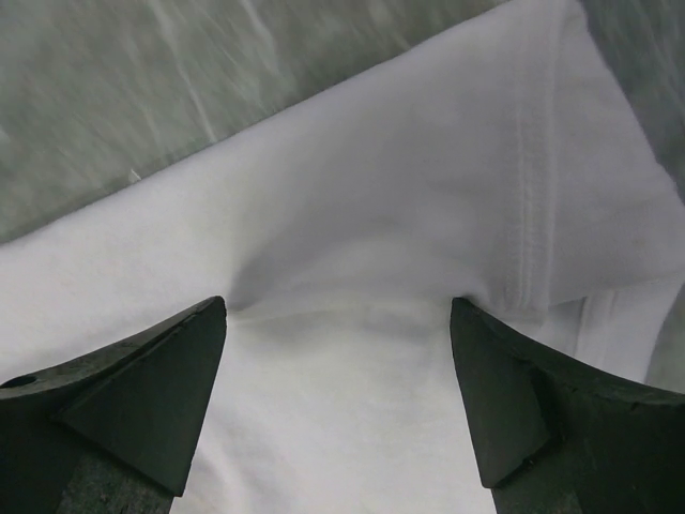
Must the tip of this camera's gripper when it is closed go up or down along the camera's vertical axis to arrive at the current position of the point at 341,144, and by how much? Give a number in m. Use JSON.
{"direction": "up", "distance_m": 0.052}

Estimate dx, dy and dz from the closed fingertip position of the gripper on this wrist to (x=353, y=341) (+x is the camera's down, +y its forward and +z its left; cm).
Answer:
(1.4, 1.0, -0.6)

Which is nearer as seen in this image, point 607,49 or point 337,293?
point 607,49

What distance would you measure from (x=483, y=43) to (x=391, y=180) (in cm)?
4.5

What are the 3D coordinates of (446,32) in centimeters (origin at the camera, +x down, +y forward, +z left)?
(-6.0, 11.4, -2.6)

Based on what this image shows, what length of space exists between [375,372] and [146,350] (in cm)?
9.3

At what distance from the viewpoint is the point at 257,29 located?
0.122 m

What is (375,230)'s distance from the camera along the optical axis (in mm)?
137

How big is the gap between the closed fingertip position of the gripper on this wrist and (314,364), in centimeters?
3.3

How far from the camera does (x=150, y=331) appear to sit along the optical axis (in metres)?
0.108

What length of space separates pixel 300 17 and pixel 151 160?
2.73 inches

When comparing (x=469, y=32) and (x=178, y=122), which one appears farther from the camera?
(x=178, y=122)

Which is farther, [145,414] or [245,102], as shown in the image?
[245,102]

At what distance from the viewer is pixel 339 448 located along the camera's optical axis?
0.188 meters

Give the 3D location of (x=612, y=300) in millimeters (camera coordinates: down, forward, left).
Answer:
(15, 137, -86)

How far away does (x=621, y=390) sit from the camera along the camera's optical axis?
2.69 inches

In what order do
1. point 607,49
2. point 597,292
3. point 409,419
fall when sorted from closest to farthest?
point 607,49 < point 597,292 < point 409,419

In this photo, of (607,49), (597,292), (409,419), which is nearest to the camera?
(607,49)

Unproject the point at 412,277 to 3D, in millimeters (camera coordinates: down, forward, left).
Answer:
(8, 143, -21)

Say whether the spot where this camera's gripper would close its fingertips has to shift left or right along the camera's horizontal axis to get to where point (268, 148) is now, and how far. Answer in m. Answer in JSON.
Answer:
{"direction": "left", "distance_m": 0.021}

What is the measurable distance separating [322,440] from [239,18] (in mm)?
167

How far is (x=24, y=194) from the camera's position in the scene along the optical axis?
0.518 ft

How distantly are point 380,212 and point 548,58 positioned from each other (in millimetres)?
63

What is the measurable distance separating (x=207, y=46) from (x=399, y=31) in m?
0.058

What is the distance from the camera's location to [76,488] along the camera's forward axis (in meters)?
0.072

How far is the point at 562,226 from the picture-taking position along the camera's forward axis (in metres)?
0.129

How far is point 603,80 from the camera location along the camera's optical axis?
0.114 m
